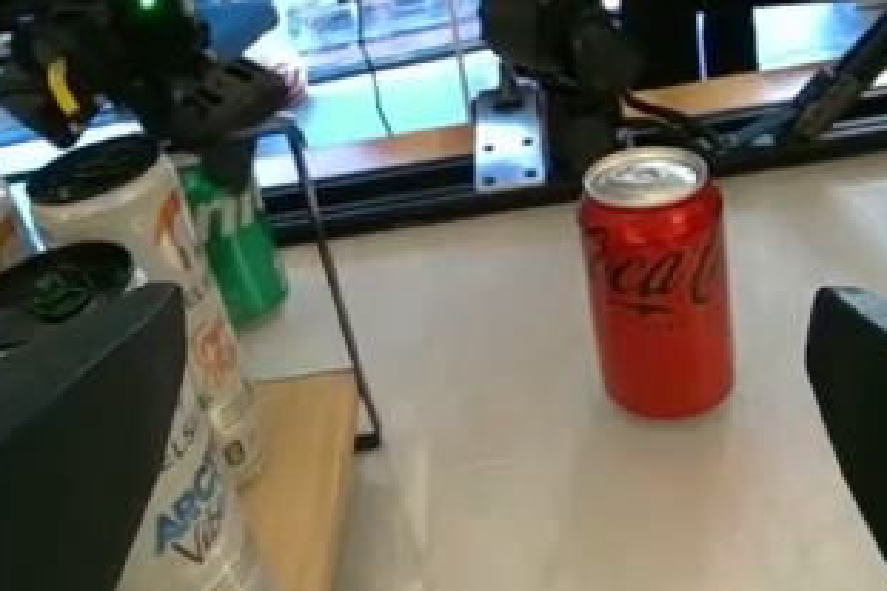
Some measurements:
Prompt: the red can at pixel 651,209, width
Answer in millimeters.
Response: 61

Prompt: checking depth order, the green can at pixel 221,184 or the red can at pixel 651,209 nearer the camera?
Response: red can

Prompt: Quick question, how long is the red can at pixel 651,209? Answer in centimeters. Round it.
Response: 13

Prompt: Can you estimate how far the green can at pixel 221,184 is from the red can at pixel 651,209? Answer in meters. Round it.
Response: 0.23

